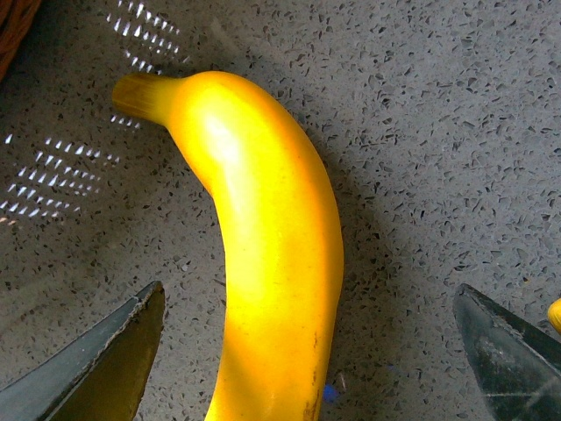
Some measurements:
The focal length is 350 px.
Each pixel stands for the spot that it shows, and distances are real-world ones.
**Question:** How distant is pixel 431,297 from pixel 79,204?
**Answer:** About 147 millimetres.

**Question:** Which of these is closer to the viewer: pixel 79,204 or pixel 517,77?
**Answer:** Pixel 517,77.

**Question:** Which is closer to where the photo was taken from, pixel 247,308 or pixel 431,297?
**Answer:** Pixel 247,308.

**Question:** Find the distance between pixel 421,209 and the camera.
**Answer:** About 126 millimetres.

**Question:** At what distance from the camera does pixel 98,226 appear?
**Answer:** About 147 millimetres.

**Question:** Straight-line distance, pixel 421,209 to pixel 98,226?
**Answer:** About 130 millimetres.

